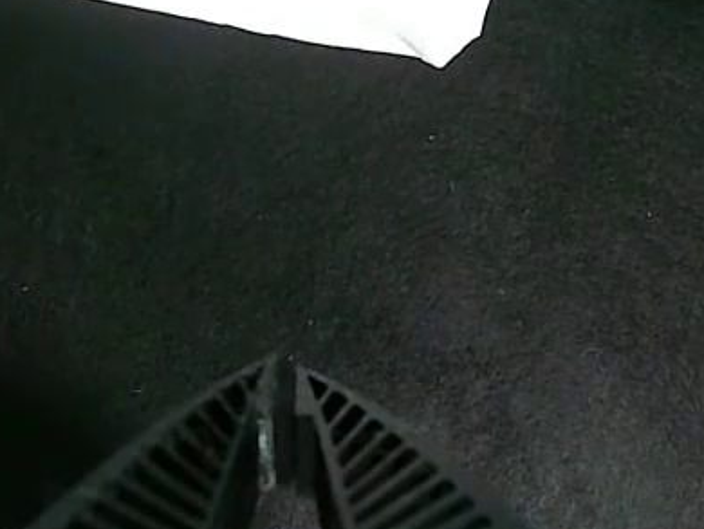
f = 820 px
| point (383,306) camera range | 24.9 cm |
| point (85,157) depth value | 23.2 cm |
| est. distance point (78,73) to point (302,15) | 6.5 cm |
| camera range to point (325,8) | 23.4 cm |
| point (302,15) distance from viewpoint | 23.3 cm |
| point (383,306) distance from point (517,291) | 4.2 cm |
